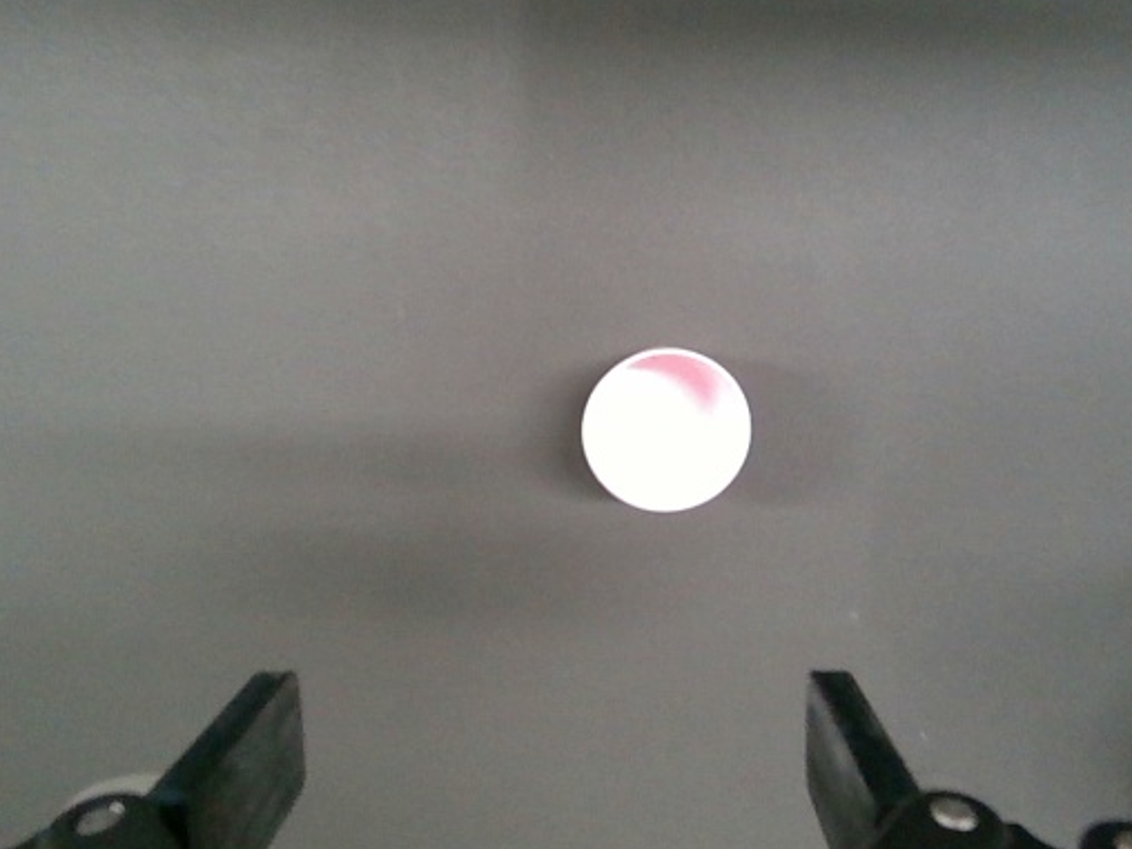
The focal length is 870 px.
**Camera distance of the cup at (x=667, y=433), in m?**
0.470

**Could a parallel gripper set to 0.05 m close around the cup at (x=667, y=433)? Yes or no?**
no

